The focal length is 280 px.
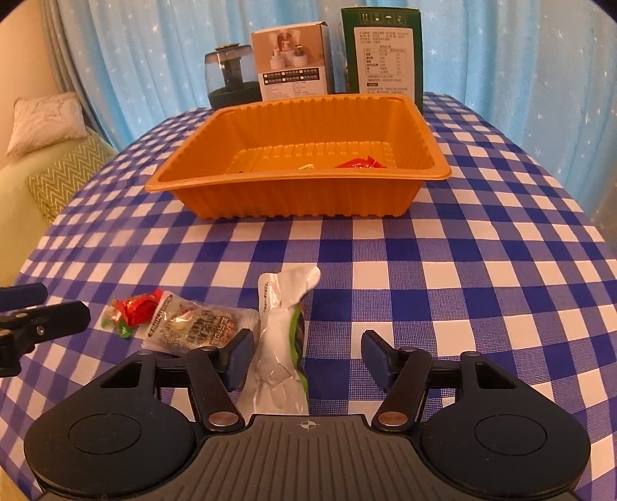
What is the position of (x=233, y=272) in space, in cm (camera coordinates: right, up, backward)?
(-6.2, -0.5, -23.6)

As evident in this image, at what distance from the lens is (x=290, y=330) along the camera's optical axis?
14.0 cm

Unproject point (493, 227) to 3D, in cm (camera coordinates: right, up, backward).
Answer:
(18.0, 3.8, -23.5)

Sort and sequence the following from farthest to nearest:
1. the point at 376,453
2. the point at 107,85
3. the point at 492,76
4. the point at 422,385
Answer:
1. the point at 107,85
2. the point at 492,76
3. the point at 422,385
4. the point at 376,453

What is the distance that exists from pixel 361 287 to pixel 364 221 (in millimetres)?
78

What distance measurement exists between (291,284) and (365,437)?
4.34 inches

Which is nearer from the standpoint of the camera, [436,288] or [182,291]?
[436,288]

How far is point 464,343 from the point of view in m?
0.166

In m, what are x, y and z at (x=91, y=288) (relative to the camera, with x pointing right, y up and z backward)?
(-0.230, -0.023, -0.246)

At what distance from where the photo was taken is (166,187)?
0.231 m

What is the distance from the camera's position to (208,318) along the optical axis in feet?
0.590

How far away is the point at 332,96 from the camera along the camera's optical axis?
33.7cm

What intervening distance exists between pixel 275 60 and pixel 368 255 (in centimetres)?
45.1

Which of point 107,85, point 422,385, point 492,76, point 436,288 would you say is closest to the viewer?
point 422,385

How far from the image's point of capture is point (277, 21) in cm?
61.0

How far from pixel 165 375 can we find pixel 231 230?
0.691ft

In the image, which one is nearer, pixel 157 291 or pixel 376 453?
pixel 376 453

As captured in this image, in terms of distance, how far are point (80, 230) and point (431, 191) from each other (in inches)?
18.65

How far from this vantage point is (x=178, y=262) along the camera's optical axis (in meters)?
0.253

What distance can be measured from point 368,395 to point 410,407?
0.103 meters

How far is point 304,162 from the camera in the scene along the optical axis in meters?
0.347

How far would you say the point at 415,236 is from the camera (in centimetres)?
23.8
